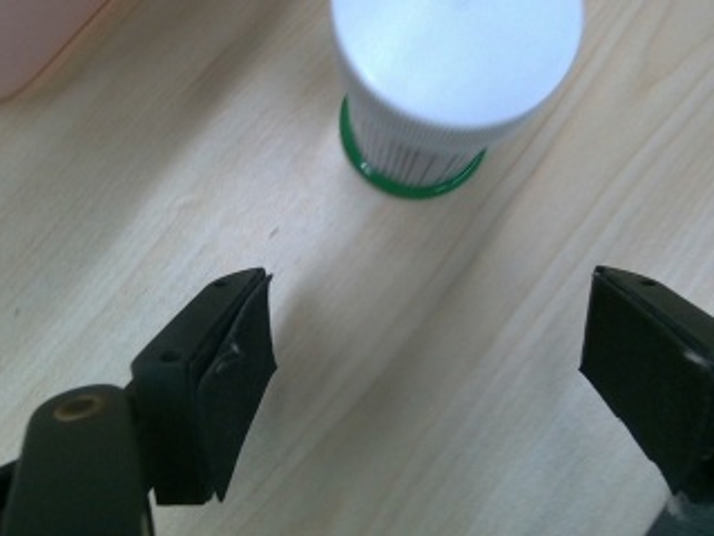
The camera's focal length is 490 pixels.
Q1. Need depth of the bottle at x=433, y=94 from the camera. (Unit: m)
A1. approximately 0.072 m

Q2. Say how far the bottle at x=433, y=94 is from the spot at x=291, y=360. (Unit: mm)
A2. approximately 78 mm

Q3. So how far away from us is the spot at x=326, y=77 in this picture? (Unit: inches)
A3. approximately 5.1 in

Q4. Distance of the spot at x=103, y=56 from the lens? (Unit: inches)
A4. approximately 5.0 in

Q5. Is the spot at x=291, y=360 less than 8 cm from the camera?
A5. nope

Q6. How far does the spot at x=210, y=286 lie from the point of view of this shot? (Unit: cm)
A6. approximately 9.0 cm

